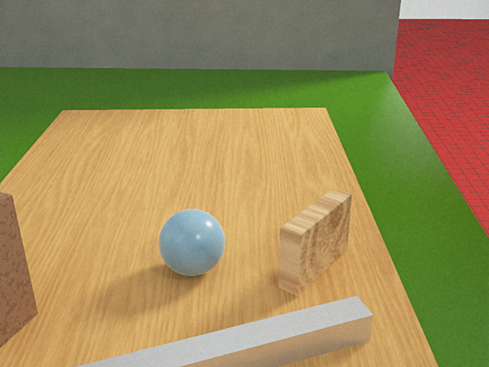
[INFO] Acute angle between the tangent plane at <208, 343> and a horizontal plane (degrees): 0°
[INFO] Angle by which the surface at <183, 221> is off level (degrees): 21°
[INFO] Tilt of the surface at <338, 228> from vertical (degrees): 0°
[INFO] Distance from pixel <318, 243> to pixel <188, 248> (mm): 80 mm
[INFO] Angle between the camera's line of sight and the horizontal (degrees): 27°
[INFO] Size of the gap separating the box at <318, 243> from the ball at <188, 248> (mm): 38 mm
